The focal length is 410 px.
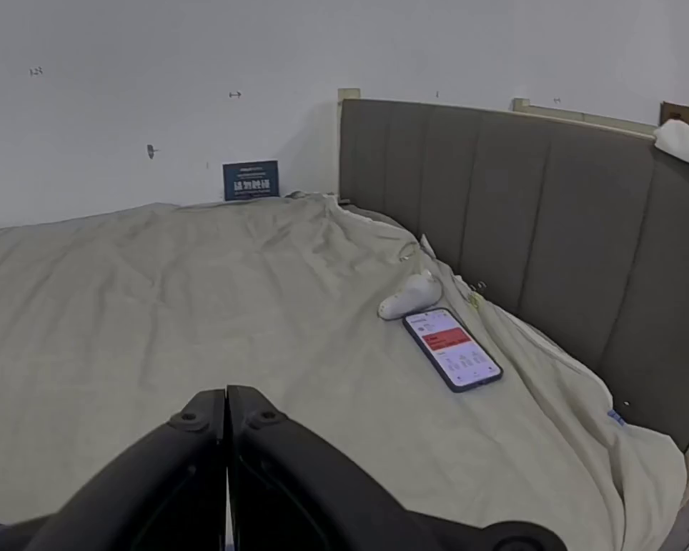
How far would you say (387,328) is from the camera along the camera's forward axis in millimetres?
604

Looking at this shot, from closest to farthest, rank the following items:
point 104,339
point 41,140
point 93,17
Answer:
1. point 104,339
2. point 93,17
3. point 41,140

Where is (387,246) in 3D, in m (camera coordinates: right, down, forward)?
(0.087, -0.058, 0.832)

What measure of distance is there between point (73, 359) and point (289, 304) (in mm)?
338

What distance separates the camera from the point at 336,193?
1349 millimetres

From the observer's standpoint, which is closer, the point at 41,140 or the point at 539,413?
the point at 539,413

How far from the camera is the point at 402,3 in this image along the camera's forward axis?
1.192 m

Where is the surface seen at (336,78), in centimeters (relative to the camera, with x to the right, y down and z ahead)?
(-0.3, -62.6, 120.8)

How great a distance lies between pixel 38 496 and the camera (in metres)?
0.280

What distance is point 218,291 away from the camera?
66.7cm

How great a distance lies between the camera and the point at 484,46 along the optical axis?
138.0 centimetres

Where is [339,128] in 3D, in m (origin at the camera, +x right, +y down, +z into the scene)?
(-0.005, -0.466, 1.255)

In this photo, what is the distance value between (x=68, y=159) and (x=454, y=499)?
1.240m

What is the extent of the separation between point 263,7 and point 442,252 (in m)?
0.895

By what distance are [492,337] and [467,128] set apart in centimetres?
33.6

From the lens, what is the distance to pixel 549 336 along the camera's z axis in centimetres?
53.7

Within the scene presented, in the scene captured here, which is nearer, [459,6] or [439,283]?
[439,283]

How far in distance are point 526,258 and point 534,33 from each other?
143.6 centimetres

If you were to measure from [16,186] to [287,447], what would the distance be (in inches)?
52.24

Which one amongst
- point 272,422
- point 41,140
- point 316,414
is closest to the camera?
point 272,422

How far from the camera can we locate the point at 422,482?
37.7 cm

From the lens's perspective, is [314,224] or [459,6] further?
[459,6]

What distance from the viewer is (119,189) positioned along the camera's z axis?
3.531 ft
